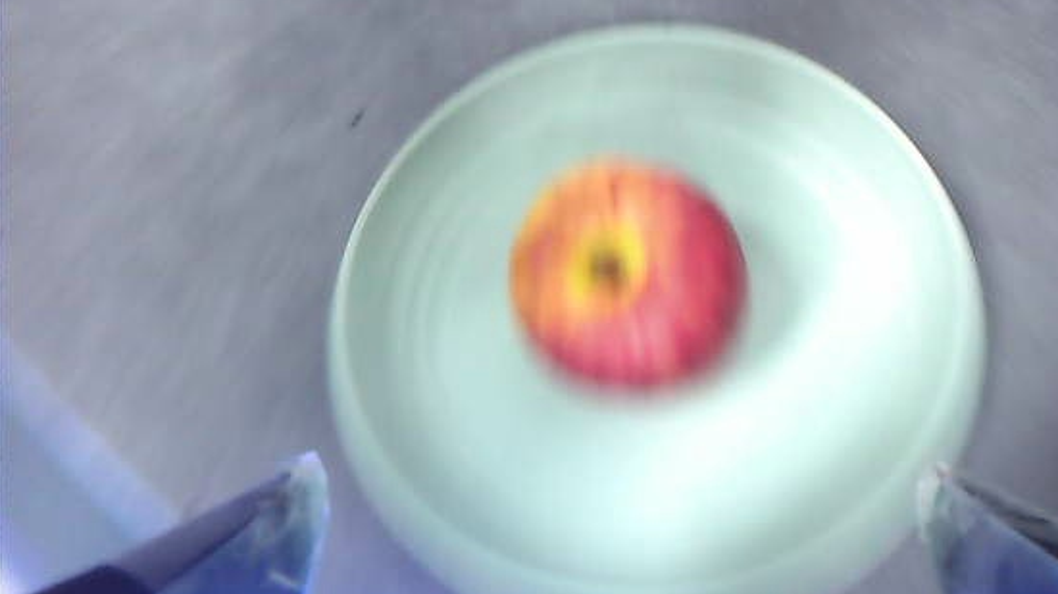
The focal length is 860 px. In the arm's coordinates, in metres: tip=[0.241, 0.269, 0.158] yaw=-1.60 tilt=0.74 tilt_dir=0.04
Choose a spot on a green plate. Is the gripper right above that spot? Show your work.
Green plate: pixel (697, 514)
Going straight down, the gripper lands at: (653, 568)
Error right in the picture ≈ 0.014 m
Error up in the picture ≈ 0.016 m
Picture right, in the arm's axes = (cos(yaw), sin(yaw)) = (cos(-1.60), sin(-1.60)) = (-0.029, -1.000)
Picture up, in the arm's axes = (-sin(yaw), cos(yaw)) = (1.000, -0.029)
Move = error right × picture right + error up × picture up = 0.014 × (-0.029, -1.000) + 0.016 × (1.000, -0.029) = (0.016, -0.014) m
Target = tip + move = (0.241, 0.269) + (0.016, -0.014) = (0.257, 0.255) m
Length of the move = √(0.016² + (-0.014)²) = 0.021 m
Lined up (within 0.02 m)? 0.021 ≥ 0.02, so no
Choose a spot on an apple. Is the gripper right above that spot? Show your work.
Apple: pixel (628, 266)
Going straight down, the gripper lands at: (653, 568)
Error right in the picture ≈ -0.004 m
Error up in the picture ≈ 0.072 m
Picture right, in the arm's axes = (cos(yaw), sin(yaw)) = (cos(-1.60), sin(-1.60)) = (-0.029, -1.000)
Picture up, in the arm's axes = (-sin(yaw), cos(yaw)) = (1.000, -0.029)
Move = error right × picture right + error up × picture up = -0.004 × (-0.029, -1.000) + 0.072 × (1.000, -0.029) = (0.072, 0.002) m
Target = tip + move = (0.241, 0.269) + (0.072, 0.002) = (0.313, 0.271) m
Length of the move = √(0.072² + 0.002²) = 0.072 m
Lined up (within 0.02 m)? 0.072 ≥ 0.02, so no
